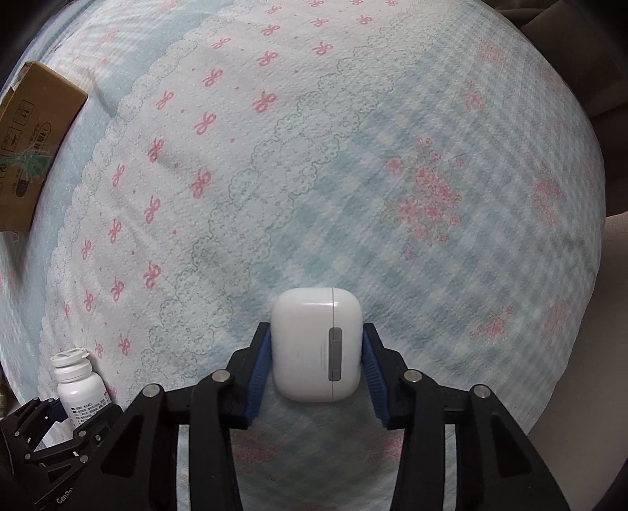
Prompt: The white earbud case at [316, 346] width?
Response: 4.1 centimeters

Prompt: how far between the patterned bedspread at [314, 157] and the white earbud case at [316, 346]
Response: 9.3 centimeters

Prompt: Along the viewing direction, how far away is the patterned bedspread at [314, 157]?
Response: 11.6 centimeters

